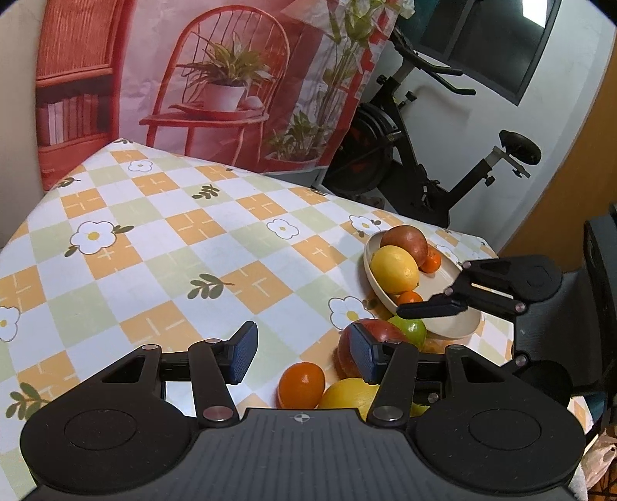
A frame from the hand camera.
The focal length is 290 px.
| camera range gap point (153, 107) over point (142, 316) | 370 millimeters |
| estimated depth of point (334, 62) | 910 millimeters |
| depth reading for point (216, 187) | 402 millimeters |
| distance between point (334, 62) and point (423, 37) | 912 millimeters |
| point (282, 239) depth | 362 millimeters |
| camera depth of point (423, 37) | 1236 millimeters |
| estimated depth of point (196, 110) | 692 millimeters |
